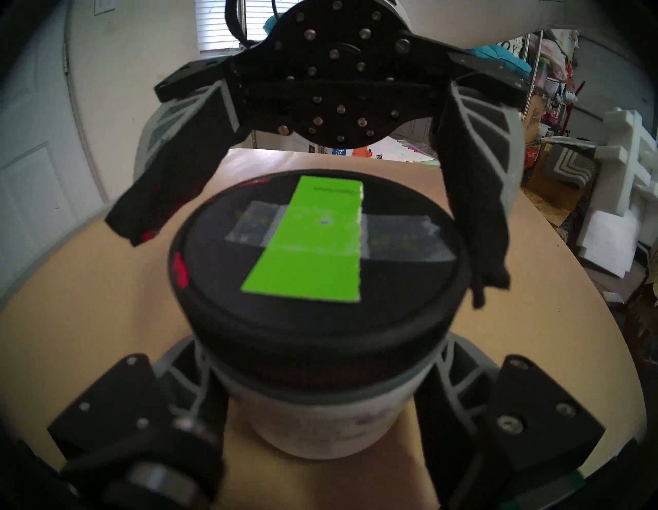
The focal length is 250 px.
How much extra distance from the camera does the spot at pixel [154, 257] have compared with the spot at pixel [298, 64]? How much farther the spot at pixel [154, 257] is than the spot at pixel [298, 64] from the camera: 2.6in.
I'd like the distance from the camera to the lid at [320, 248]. From the lens, the lid at [320, 248] is about 2.4in away.
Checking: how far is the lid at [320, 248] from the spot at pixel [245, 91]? The estimated distance from the spot at pixel [245, 91] to the lid at [320, 248] is 4.3in.
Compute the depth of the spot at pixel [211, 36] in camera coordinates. The spot at pixel [211, 36] lies at roughly 28.6in from the camera.
